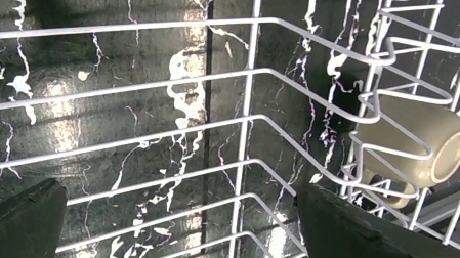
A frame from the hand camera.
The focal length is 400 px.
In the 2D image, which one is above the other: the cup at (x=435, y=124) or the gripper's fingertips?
the cup at (x=435, y=124)
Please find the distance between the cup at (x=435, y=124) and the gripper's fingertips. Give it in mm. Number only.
209
